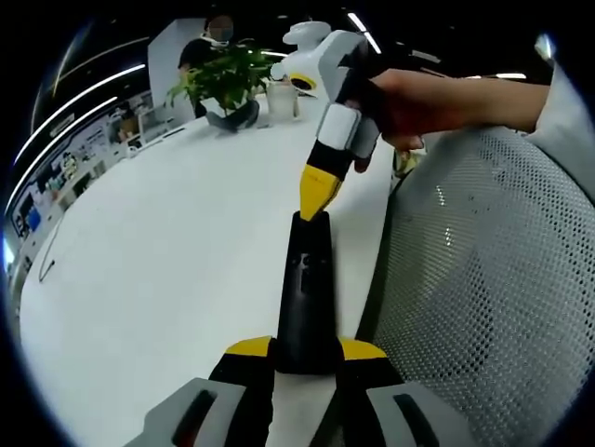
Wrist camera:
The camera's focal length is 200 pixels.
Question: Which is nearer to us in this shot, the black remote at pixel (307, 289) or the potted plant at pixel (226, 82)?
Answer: The black remote

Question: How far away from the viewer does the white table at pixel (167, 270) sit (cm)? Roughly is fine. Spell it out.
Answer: Seventeen centimetres

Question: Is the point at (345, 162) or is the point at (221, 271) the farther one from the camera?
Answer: The point at (221, 271)

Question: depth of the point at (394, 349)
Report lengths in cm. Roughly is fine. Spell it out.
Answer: Twelve centimetres

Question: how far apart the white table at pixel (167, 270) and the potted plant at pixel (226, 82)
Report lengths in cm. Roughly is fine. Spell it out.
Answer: Fifty-nine centimetres

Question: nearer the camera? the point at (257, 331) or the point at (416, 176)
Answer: The point at (257, 331)

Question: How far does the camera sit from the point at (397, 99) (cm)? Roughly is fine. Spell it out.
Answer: Twelve centimetres

